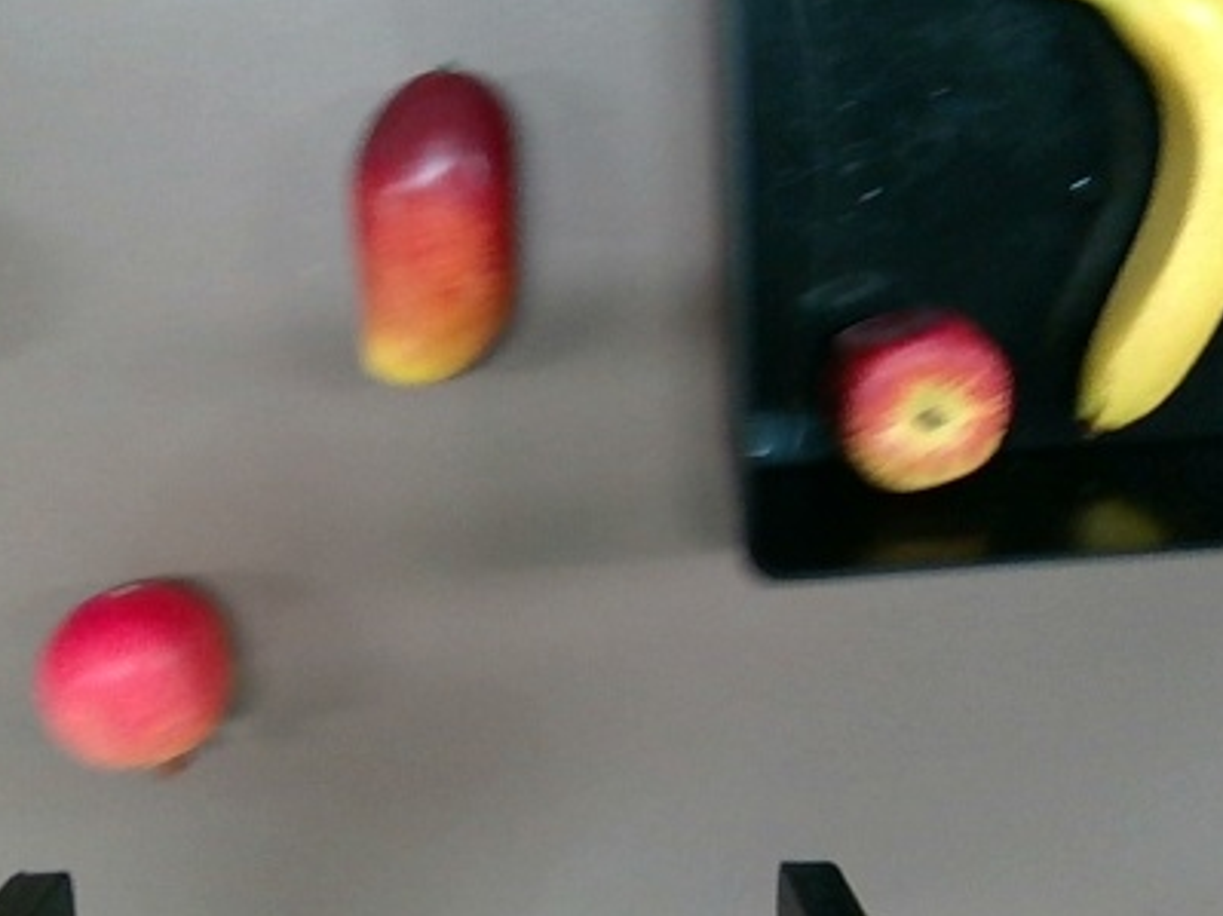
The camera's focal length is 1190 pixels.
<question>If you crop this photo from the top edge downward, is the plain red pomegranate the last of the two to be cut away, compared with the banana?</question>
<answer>yes</answer>
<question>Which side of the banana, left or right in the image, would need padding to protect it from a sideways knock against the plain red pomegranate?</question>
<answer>left</answer>
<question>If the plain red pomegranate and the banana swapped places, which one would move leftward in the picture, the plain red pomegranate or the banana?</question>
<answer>the banana</answer>
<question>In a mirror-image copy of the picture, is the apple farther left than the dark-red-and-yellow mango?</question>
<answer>yes</answer>
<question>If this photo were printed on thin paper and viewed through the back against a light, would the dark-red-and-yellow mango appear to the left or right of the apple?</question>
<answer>right</answer>
